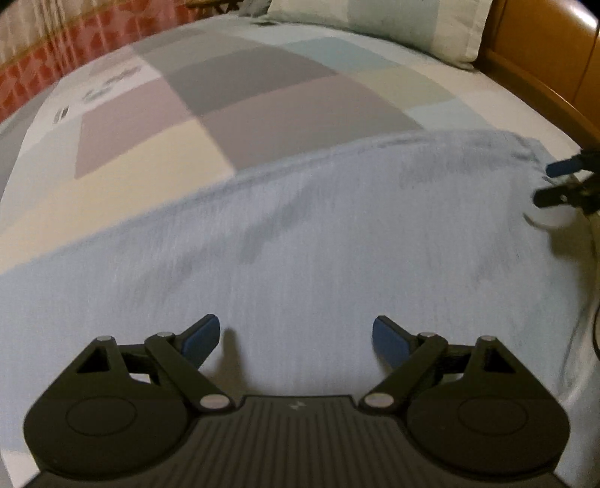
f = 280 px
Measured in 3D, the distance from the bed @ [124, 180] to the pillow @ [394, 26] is 64.0 centimeters.
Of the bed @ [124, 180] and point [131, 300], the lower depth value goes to point [131, 300].
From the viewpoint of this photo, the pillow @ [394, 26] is 46.2 centimeters away.
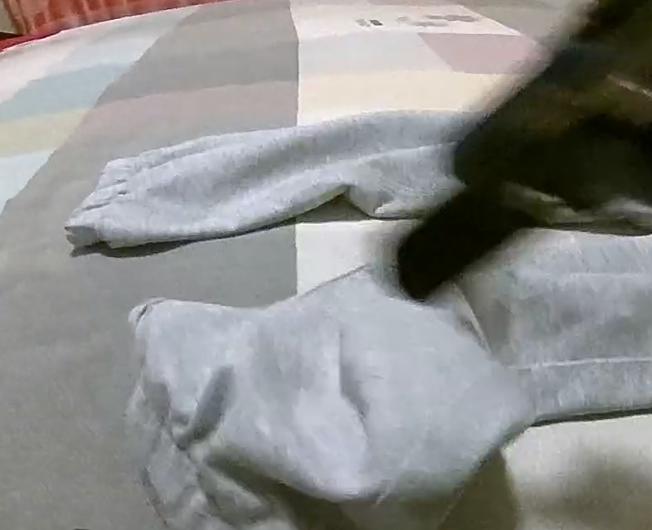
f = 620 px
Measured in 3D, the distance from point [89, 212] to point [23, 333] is 10.2 centimeters.
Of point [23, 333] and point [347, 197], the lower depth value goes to point [23, 333].
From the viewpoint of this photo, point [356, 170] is 40.2 centimeters away.
